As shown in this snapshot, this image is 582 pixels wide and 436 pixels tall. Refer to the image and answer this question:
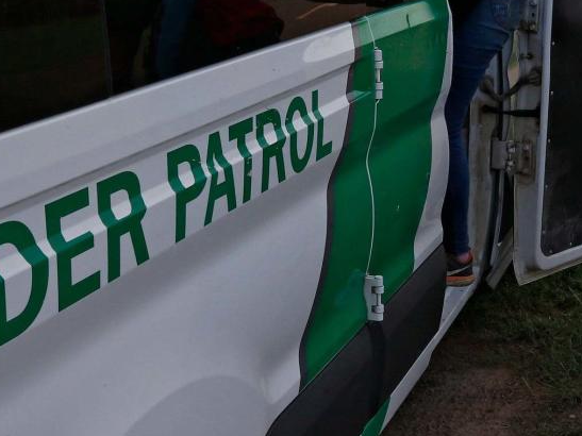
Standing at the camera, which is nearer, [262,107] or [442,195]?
[262,107]

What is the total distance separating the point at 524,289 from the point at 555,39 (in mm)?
1396

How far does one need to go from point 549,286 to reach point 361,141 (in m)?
2.52

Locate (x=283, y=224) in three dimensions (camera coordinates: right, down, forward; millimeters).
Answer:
(-14, 13, 2181)

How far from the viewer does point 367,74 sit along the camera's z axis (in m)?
2.52

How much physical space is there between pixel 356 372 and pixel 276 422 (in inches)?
17.3

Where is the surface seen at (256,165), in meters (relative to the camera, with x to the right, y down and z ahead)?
(-0.06, -0.09, 2.02)

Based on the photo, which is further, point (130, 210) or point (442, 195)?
point (442, 195)

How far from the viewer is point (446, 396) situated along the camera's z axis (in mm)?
3990

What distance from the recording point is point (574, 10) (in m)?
3.79

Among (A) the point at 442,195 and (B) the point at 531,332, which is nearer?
(A) the point at 442,195

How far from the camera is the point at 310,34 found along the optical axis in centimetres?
227

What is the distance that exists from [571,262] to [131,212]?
279 cm

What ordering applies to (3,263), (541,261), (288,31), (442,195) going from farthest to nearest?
(541,261), (442,195), (288,31), (3,263)

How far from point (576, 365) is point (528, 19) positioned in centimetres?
128

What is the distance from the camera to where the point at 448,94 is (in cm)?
330

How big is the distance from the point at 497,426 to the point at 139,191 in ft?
7.84

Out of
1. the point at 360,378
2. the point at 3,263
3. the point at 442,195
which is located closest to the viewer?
the point at 3,263

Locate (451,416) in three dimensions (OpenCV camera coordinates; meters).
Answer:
(0.55, 0.67, 3.85)

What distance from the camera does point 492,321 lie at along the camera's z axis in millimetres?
4517

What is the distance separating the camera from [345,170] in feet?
8.05

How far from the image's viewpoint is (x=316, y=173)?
2297mm

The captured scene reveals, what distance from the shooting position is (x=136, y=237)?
5.45 feet
